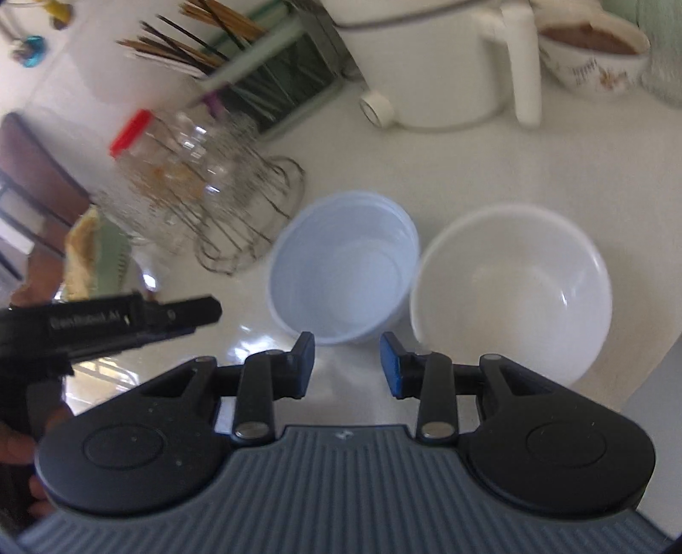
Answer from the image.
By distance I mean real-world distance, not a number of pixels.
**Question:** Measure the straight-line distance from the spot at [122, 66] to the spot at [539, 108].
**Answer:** 55.3 centimeters

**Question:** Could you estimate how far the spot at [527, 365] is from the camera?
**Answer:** 17.1 centimeters

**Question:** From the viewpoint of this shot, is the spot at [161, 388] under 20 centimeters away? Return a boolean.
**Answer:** true

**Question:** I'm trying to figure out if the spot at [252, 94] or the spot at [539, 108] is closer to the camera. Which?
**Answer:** the spot at [539, 108]

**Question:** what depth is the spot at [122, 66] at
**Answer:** 32.4 centimeters

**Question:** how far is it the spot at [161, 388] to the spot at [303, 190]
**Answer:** 29.4 centimeters

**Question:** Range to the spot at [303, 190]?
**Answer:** 34.1 centimeters

